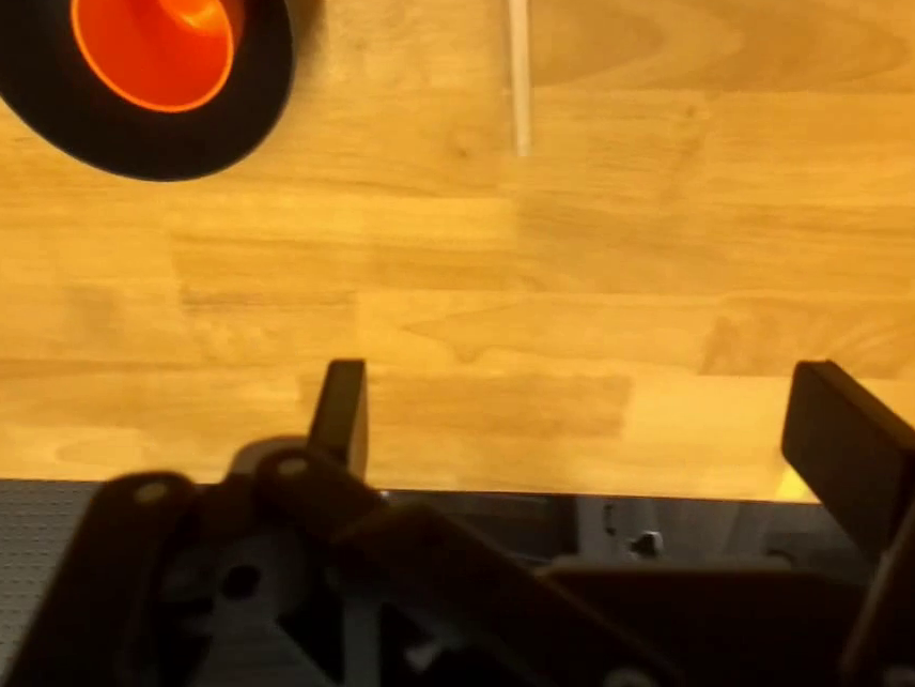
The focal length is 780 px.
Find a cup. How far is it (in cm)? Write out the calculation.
Pixel: (153, 29)
Endpoints: (74, 36), (243, 19)
Size in the image = √((243 - 74)² + (36 - 19)²) = 170 px
Actual size ≈ 9.2 cm
Distance = focal length · actual size / size in the image = 780 · 9.2 / 170 = 42.2 cm
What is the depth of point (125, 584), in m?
0.089
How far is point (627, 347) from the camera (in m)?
0.601
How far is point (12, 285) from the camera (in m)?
0.588
